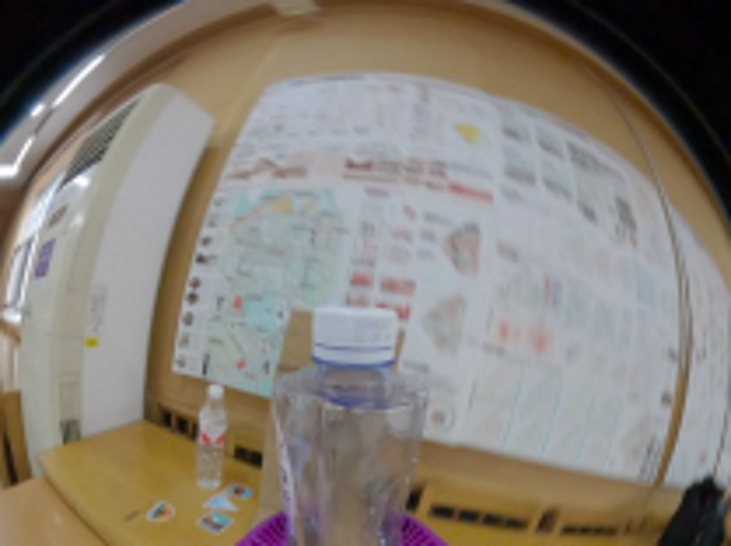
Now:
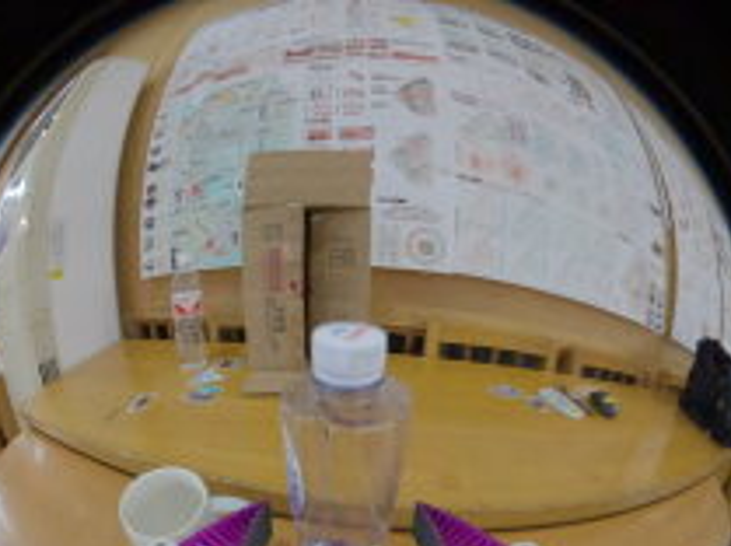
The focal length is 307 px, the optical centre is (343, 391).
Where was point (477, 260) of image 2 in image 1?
[483, 432]
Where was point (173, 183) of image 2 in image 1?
[216, 287]
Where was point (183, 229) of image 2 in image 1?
[219, 339]
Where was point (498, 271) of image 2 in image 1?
[500, 443]
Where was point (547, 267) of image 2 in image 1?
[548, 439]
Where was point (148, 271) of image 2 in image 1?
[179, 366]
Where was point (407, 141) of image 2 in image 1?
[442, 303]
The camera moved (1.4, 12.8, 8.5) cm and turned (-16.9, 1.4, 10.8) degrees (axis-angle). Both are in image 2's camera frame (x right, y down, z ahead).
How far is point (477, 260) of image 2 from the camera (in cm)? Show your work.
Same point in image 1: (483, 432)
Lens distortion: too large to triangulate
Estimated depth ≈ 59.8 cm
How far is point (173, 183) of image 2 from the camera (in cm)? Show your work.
Same point in image 1: (216, 287)
Lens distortion: too large to triangulate
Estimated depth ≈ 58.7 cm
